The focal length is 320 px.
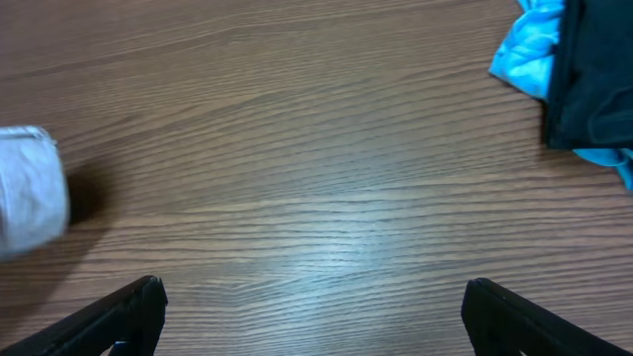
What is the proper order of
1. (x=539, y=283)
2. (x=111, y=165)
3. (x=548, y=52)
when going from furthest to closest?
1. (x=111, y=165)
2. (x=548, y=52)
3. (x=539, y=283)

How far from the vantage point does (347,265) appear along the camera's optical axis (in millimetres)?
273

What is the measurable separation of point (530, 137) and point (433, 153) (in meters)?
0.087

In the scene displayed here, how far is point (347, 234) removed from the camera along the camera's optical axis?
0.282m

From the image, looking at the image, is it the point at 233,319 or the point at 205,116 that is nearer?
the point at 233,319

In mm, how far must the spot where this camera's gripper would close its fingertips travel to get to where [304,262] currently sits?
188

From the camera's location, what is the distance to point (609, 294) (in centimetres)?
23.8

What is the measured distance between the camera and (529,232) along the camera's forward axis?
10.27 inches

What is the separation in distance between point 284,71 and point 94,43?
0.873ft

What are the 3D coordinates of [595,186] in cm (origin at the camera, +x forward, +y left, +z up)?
(26.6, -23.7, -0.8)

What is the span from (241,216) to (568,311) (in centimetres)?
27.3

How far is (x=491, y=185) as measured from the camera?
0.915 ft

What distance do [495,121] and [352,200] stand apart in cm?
15.4

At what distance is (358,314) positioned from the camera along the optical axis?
25.8 centimetres

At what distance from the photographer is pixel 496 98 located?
0.307m

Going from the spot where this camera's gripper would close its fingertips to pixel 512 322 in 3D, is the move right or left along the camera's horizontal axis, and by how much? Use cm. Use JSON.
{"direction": "right", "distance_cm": 4.6}

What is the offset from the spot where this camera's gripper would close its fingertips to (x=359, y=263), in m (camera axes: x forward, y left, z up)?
(0.177, -0.039, -0.039)

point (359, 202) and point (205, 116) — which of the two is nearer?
point (359, 202)

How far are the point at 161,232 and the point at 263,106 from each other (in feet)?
0.532

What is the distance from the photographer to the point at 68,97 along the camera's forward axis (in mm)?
385

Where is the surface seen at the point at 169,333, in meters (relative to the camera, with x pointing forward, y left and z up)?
(0.273, 0.123, -0.135)

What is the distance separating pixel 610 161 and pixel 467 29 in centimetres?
18.3

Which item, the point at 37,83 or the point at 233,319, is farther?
the point at 37,83

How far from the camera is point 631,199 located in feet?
0.850

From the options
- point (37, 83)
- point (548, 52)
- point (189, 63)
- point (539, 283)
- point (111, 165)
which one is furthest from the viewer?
point (37, 83)

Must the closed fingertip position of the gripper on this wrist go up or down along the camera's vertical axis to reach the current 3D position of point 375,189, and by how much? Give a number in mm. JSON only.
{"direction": "up", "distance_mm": 23}

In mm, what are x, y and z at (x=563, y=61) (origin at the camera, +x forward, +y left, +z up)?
(270, -212, 97)
